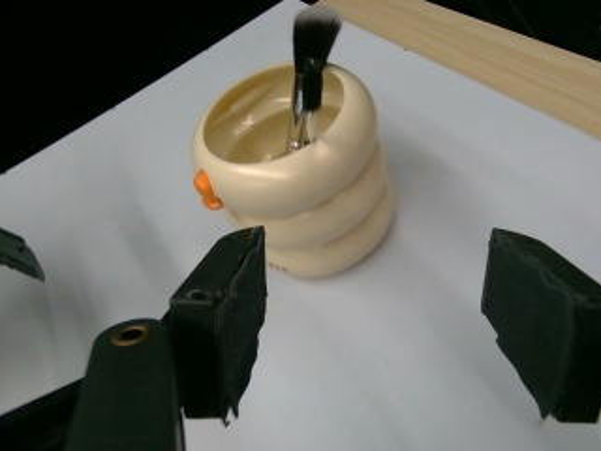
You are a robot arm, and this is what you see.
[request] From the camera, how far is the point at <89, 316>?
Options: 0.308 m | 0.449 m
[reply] 0.308 m
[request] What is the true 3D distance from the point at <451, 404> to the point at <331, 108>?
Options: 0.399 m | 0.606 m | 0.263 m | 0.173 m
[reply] 0.173 m
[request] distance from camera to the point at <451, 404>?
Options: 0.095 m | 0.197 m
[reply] 0.197 m
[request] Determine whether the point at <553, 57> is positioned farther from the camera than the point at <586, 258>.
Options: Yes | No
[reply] Yes
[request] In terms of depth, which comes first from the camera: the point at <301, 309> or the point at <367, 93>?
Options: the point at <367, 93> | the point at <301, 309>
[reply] the point at <367, 93>
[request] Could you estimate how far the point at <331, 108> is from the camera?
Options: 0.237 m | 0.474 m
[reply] 0.237 m
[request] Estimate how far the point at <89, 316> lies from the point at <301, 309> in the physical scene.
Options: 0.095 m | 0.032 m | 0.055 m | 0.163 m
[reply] 0.163 m
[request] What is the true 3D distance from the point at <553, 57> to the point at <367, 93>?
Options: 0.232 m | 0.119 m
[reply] 0.232 m
